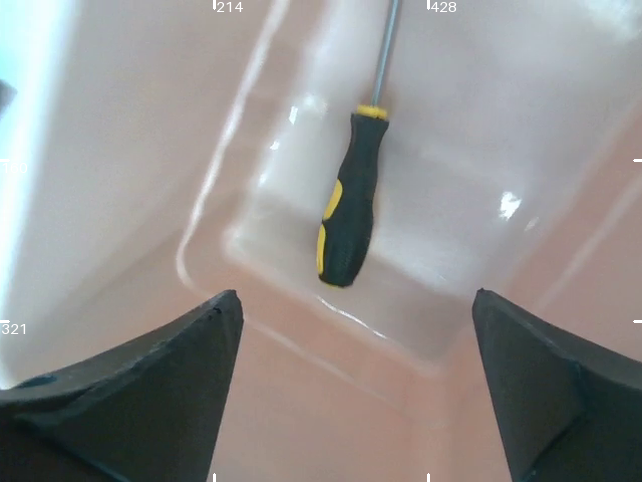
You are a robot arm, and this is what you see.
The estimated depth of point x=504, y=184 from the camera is 9.4 inches.
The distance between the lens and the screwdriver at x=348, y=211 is 10.0 inches.
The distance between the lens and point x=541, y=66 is 8.6 inches.
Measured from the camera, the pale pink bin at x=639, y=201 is 6.9 inches away.
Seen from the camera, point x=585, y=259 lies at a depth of 7.7 inches.
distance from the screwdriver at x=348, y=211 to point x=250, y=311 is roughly 3.3 inches
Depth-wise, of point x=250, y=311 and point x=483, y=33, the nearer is point x=483, y=33.
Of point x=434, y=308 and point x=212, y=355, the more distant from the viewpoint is point x=434, y=308.
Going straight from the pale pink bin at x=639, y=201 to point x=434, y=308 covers 5.2 inches.
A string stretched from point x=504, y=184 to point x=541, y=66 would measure 2.5 inches.
